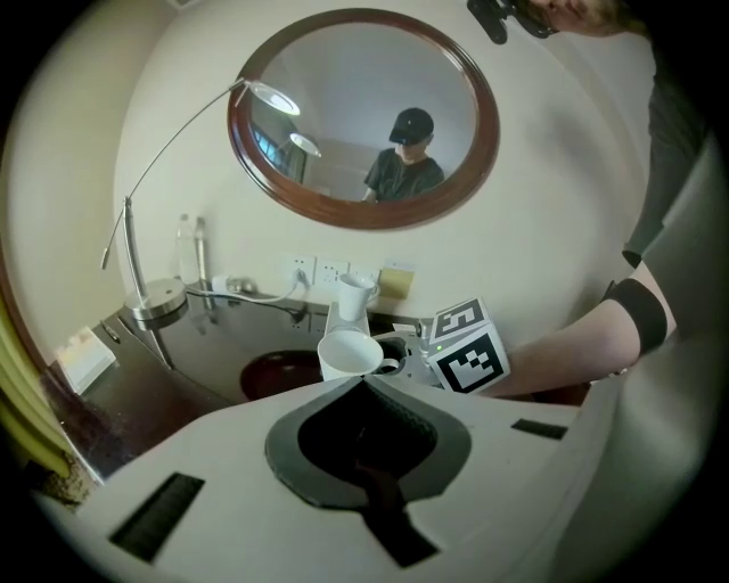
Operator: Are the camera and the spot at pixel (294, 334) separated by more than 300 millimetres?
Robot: Yep
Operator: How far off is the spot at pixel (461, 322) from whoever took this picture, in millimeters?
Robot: 149
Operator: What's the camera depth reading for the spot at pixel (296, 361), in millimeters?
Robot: 306
